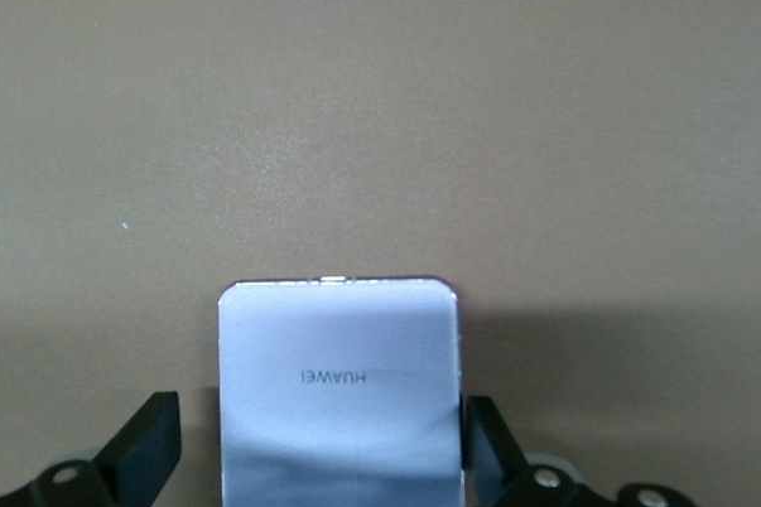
From the wrist cam's viewpoint, getting the tool on the phone at x=338, y=394 means going up.
The side offset from the fingertips to the phone at x=338, y=394 works out to 0.4 cm to the right.
